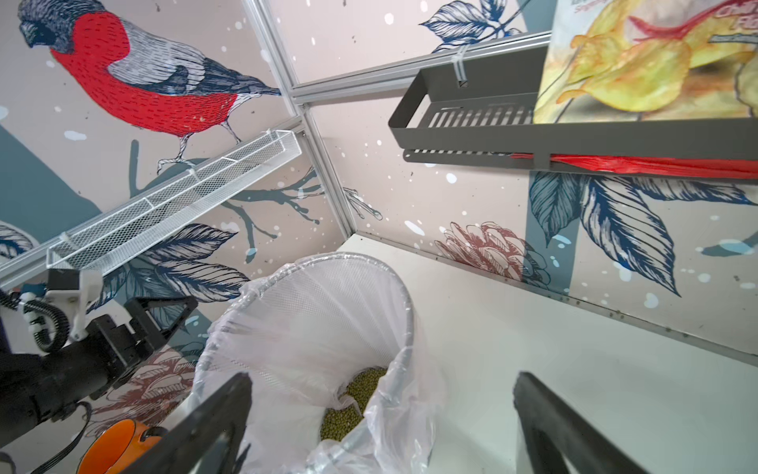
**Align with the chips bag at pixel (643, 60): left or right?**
Right.

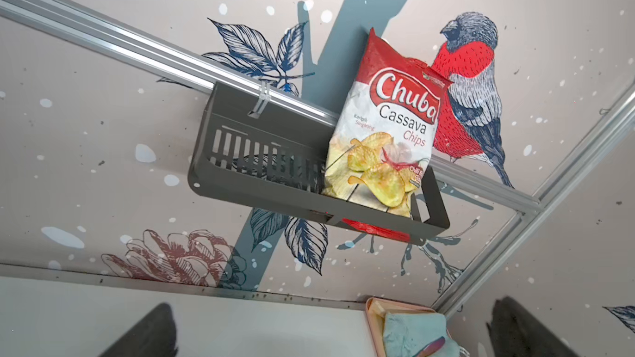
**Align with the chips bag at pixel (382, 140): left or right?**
Right.

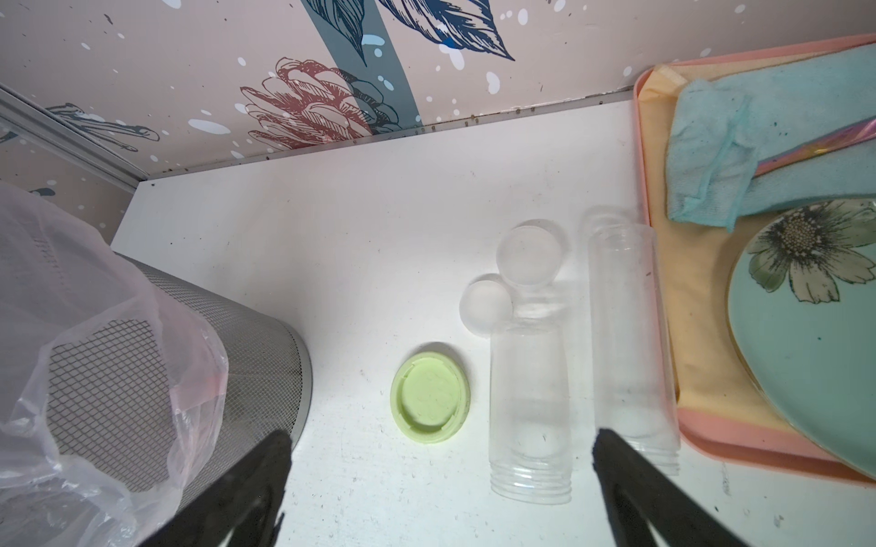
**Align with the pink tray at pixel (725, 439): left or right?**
Right.

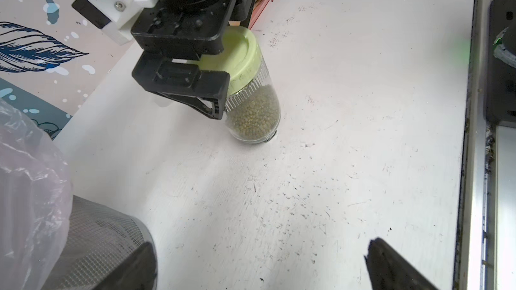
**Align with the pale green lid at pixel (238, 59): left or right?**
Left.

